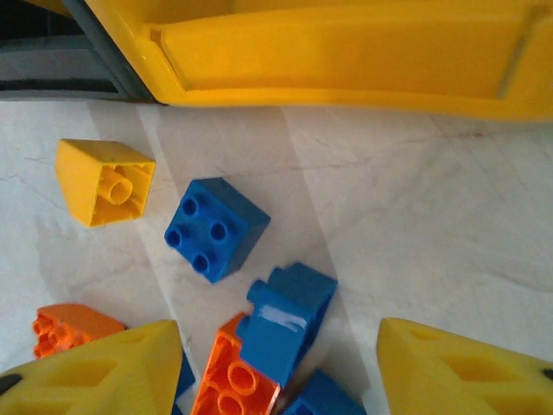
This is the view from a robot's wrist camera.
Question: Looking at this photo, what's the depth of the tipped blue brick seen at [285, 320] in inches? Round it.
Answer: About 4 inches

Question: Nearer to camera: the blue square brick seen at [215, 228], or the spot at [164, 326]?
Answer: The spot at [164, 326]

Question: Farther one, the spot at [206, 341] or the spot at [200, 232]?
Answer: The spot at [206, 341]

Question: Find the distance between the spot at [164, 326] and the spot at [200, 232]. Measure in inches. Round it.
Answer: About 2 inches

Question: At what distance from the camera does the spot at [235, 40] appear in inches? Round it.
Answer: About 4 inches

